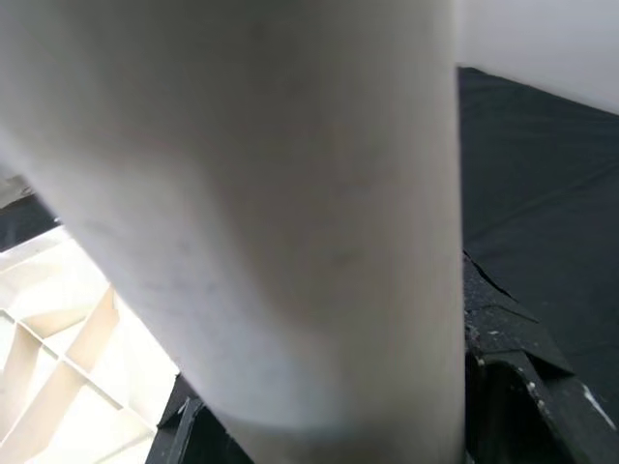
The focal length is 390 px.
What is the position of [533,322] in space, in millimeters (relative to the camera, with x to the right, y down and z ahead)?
(37, 16, 66)

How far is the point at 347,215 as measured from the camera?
49 mm

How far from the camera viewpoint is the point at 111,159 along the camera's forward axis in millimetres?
46

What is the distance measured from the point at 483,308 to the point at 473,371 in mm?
11

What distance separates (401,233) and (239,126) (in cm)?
2.5

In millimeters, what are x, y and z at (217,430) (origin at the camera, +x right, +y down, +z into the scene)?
(-15, 33, 63)

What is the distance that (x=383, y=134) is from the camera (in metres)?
0.048

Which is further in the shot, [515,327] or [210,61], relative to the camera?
[515,327]

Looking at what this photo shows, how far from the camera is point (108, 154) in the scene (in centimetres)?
4.6

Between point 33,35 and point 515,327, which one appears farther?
point 515,327

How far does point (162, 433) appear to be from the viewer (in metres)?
0.063

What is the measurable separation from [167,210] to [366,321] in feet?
0.098

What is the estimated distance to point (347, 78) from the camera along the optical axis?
4.5cm

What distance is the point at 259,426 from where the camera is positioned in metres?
0.060

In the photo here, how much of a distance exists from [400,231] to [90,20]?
1.66 inches

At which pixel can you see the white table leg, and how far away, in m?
(280,213), 0.049 m

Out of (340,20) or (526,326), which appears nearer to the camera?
(340,20)

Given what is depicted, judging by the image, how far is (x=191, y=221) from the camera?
0.049 m
